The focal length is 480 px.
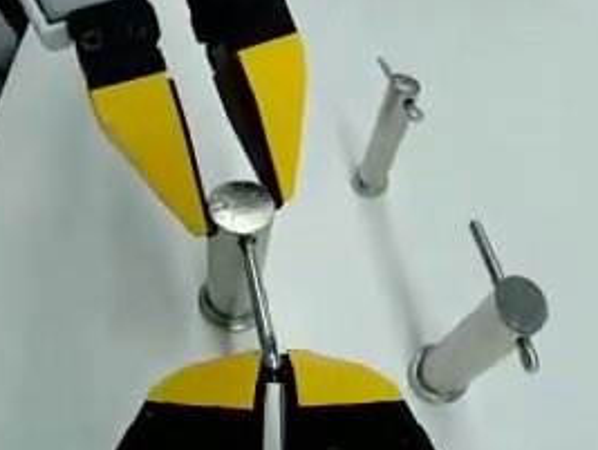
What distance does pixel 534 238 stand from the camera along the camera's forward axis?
226 mm

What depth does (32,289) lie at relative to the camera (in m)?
0.173

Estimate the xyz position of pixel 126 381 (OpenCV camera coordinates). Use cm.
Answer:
(-6.1, 6.0, 16.0)

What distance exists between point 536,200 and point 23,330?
0.846ft

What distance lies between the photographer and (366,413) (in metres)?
0.085

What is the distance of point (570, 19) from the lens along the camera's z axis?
0.401 meters

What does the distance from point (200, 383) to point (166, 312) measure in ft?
0.294

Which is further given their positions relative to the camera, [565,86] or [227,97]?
[565,86]

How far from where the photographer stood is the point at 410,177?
0.783 ft

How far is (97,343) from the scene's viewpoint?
16.6 cm

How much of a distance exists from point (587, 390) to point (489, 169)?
0.133 m

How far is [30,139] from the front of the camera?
218 millimetres

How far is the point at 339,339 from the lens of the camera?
183mm

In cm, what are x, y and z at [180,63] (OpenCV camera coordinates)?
(-7.2, -9.7, 26.9)

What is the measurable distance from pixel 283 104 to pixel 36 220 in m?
0.134

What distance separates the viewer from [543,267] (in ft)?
0.709

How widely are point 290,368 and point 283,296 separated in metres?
0.078

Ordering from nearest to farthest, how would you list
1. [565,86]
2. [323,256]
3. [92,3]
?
[92,3]
[323,256]
[565,86]

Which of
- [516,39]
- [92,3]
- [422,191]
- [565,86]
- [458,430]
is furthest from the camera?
[516,39]

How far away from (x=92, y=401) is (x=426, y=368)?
0.400 feet

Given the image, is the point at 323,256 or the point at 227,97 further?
the point at 323,256

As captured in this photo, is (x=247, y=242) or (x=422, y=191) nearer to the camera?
(x=247, y=242)

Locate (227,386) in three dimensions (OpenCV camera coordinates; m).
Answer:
(-0.014, 0.034, 0.095)
